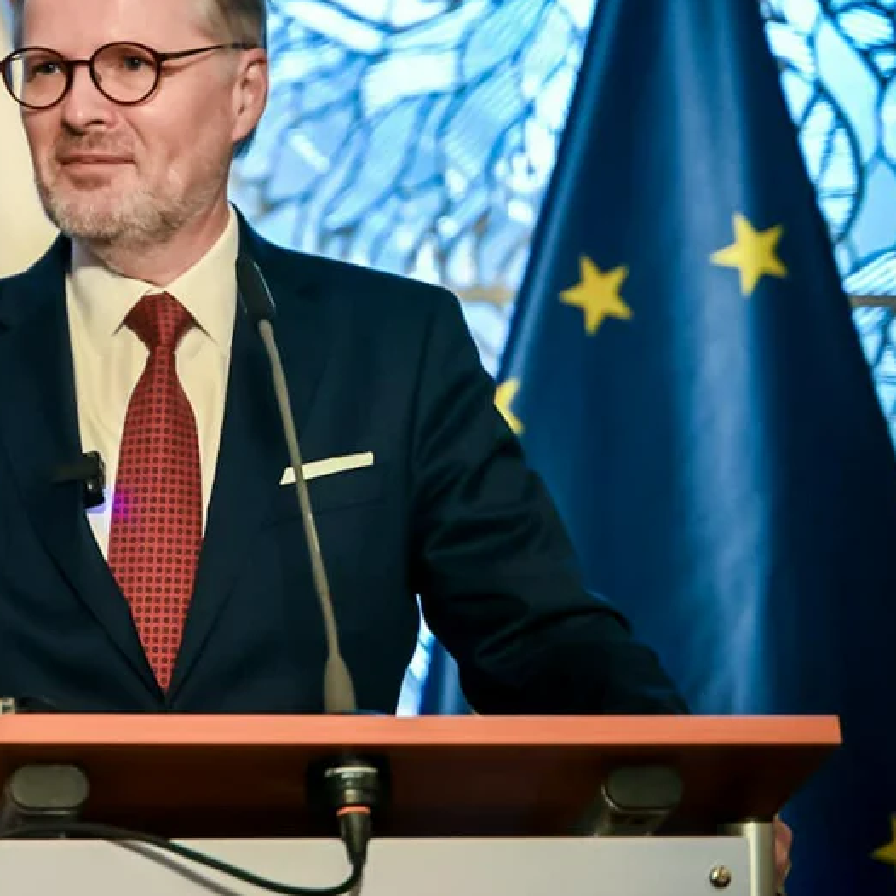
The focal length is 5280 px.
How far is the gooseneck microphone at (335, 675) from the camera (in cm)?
334.2
